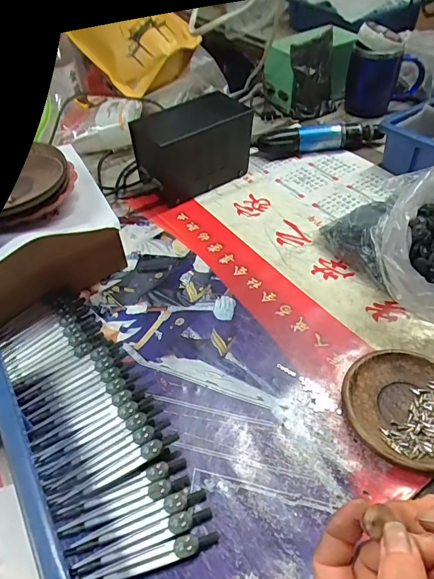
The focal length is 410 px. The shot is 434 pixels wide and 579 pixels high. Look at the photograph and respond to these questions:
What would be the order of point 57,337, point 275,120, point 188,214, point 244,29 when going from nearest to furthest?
point 57,337 → point 188,214 → point 275,120 → point 244,29

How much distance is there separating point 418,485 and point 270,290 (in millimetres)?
243

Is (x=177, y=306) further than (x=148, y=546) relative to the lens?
Yes

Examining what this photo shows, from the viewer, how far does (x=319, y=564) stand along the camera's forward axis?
0.758ft

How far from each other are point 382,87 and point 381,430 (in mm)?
621

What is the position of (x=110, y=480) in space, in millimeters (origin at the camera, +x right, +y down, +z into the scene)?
(-89, 161, 344)

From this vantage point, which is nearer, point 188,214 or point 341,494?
point 341,494

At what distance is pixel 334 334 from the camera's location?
0.436 meters

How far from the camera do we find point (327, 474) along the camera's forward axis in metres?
0.341

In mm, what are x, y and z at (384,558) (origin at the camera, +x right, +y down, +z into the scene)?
(85, 137, 209)

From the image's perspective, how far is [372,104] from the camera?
77.4cm

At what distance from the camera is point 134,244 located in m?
0.554

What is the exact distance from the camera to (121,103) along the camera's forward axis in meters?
0.677

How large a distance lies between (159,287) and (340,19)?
2.635 feet

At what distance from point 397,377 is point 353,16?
84.9 cm

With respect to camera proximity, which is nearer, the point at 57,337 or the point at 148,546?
the point at 148,546

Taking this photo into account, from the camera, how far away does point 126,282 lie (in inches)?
19.97

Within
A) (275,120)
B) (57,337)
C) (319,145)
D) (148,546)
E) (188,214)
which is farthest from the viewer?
(275,120)

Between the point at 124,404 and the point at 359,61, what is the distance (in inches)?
25.98

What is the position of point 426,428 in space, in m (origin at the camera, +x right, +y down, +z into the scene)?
(0.181, 0.120, 0.354)

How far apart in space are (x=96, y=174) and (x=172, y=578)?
1.822 ft

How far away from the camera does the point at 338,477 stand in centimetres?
34.0

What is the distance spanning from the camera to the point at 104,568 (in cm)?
30.5
